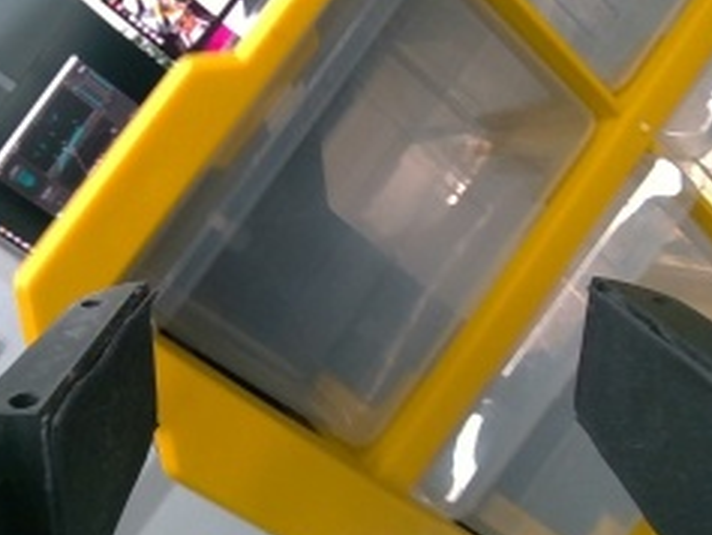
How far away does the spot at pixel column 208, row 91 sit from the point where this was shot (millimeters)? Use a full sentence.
The spot at pixel column 208, row 91 is at a depth of 138 millimeters.
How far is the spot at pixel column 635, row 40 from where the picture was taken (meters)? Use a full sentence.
Along the camera's viewing axis, the spot at pixel column 635, row 40 is 0.192 meters out.
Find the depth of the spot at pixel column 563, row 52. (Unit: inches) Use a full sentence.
The spot at pixel column 563, row 52 has a depth from the camera of 7.0 inches.
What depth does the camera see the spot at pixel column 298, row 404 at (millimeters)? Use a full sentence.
The estimated depth of the spot at pixel column 298, row 404 from the camera is 165 millimeters.
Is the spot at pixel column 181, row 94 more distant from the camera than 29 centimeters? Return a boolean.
false
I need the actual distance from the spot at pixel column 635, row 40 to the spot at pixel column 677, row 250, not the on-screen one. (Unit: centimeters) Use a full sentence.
The actual distance between the spot at pixel column 635, row 40 and the spot at pixel column 677, row 250 is close to 6.4 centimeters.
